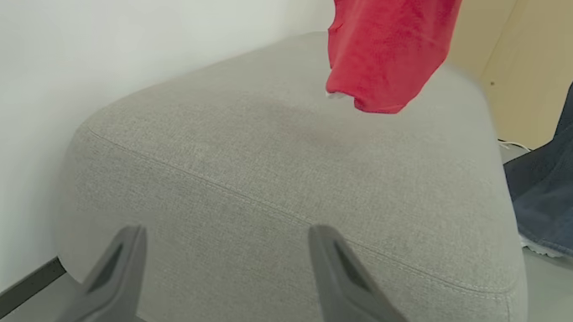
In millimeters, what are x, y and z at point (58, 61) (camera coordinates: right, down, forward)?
(-293, -130, 510)

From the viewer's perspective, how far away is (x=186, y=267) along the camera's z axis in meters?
0.42

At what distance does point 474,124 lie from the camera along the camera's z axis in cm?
67.9

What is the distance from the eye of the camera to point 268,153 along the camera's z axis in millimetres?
458

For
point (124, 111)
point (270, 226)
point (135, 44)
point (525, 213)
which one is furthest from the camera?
point (525, 213)

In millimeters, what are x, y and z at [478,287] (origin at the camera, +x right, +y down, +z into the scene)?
(170, 113, 369)

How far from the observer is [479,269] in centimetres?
37.7

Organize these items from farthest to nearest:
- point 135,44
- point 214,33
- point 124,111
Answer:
point 214,33, point 135,44, point 124,111

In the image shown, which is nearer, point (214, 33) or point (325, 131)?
point (325, 131)

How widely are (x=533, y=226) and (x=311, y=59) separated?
2.192ft

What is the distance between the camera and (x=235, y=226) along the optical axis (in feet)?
1.33

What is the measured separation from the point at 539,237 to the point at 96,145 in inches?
39.40

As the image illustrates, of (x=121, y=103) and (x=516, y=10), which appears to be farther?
(x=516, y=10)

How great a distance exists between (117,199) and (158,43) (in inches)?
13.38

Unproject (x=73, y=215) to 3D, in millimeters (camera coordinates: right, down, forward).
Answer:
(-254, 64, 458)

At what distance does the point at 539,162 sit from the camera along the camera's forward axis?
1.07 meters

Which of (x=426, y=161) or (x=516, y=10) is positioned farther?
(x=516, y=10)

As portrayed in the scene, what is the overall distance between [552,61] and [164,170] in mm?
1607

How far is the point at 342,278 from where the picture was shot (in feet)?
0.34

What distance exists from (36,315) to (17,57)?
1.223 ft

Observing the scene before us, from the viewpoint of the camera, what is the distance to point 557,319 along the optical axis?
86.0cm

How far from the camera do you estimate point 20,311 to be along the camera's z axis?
55.3cm

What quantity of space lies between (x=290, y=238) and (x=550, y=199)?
2.787 ft
